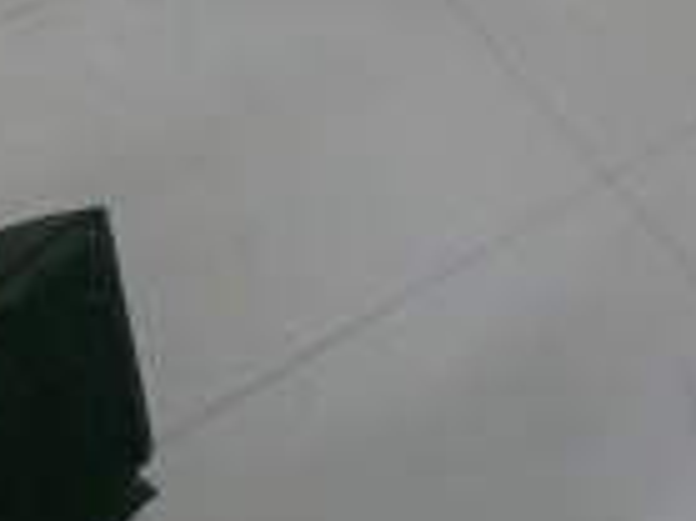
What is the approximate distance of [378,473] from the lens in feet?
0.611

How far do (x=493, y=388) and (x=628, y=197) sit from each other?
0.052m

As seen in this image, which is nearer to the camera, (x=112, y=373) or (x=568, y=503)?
(x=112, y=373)

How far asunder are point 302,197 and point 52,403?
132 millimetres

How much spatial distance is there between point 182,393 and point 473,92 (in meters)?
0.087

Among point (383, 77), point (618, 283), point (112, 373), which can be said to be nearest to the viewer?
point (112, 373)

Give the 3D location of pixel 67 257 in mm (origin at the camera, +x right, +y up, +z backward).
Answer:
(-20, 0, -87)

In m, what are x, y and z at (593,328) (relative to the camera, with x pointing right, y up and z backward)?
(0.046, -0.013, -0.202)

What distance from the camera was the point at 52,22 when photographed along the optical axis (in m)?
0.233

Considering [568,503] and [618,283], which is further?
[618,283]

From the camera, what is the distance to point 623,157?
0.730ft

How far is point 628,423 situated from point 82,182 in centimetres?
10.9

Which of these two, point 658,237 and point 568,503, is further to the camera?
point 658,237

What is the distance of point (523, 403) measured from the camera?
0.634 ft

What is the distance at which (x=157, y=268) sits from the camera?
20.5cm

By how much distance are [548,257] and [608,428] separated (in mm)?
37

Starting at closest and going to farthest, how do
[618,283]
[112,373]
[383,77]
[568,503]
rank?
[112,373], [568,503], [618,283], [383,77]

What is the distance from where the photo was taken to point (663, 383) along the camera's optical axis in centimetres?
19.6

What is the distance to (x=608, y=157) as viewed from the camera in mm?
222

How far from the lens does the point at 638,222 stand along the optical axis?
0.702 ft

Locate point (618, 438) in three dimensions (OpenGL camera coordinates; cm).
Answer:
(4.9, -3.2, -19.0)

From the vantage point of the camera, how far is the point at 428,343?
0.199 meters

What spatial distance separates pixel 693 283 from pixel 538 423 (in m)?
0.045
